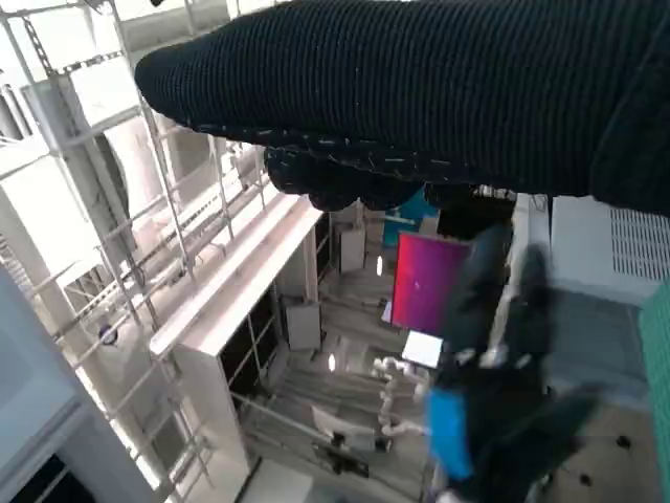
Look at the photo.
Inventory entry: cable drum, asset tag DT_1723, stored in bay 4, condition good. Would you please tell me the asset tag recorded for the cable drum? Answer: The cable drum's asset tag is DT_1723.
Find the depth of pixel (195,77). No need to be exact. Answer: approximately 0.08 metres
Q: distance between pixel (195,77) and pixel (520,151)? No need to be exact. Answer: approximately 0.06 metres
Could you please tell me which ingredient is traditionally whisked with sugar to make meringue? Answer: Egg whites
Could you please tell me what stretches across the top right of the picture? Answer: It is a black, ribbed fabric covering shaped like a gloved finger.
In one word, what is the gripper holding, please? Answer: Nothing
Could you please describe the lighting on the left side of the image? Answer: Very bright, partly overexposed
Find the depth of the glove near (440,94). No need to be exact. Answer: approximately 0.06 metres
